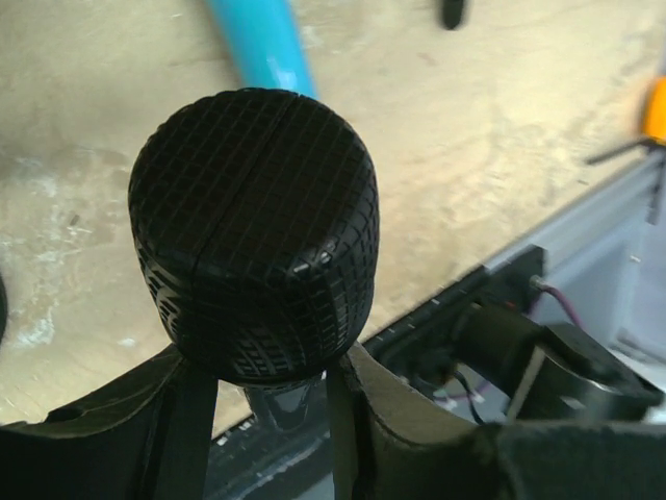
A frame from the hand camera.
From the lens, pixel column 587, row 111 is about forty-one centimetres away.
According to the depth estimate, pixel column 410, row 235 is thirty-four centimetres from the camera.
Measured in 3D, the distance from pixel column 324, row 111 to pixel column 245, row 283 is four centimetres.
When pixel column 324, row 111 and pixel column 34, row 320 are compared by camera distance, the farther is pixel column 34, row 320.
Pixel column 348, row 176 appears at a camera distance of eight centimetres.
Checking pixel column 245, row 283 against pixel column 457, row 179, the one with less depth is pixel column 245, row 283.
